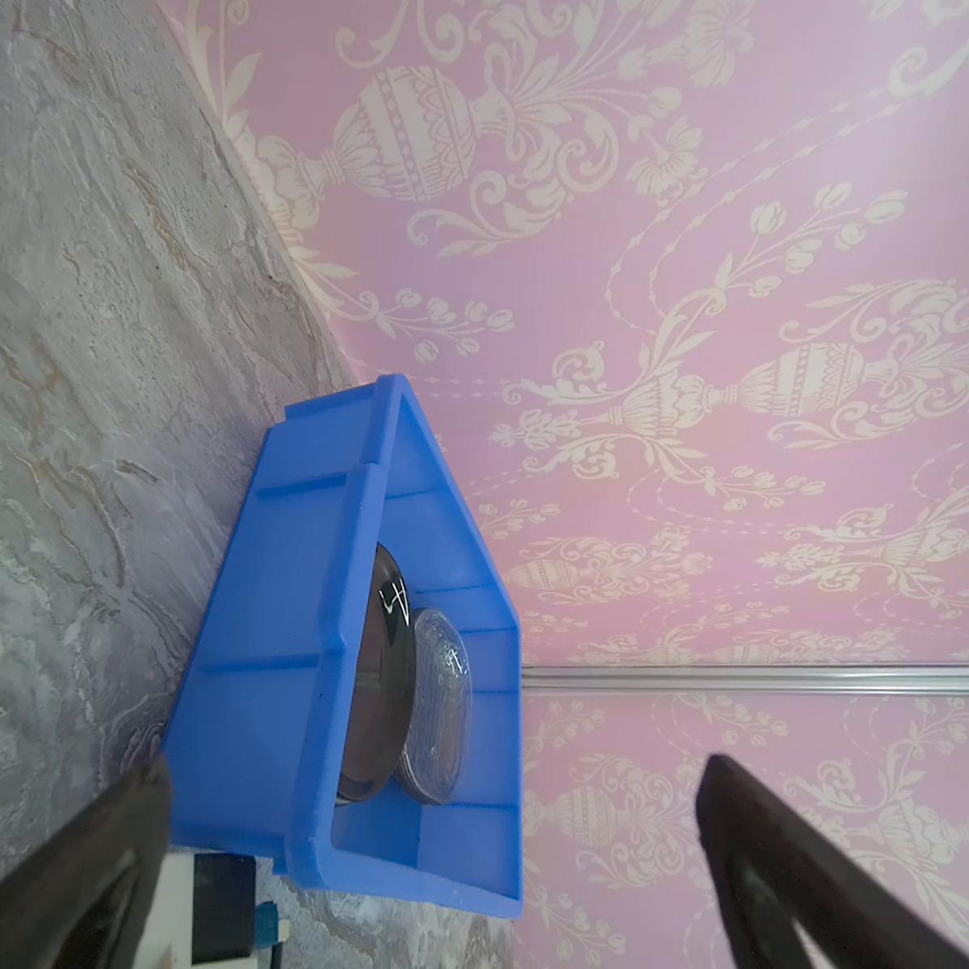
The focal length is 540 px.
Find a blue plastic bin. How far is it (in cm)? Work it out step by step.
Position in the image: (335, 586)
Opposite edges: (338, 392), (343, 891)
Apparent span = sqrt((343 - 338)^2 + (891 - 392)^2) = 499 px
Real span: about 23.6 cm
Depth = focal length * real span / apparent span = 540 * 23.6 / 499 = 25.5 cm
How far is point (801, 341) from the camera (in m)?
0.460
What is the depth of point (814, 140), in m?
0.352
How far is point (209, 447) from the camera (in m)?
0.306
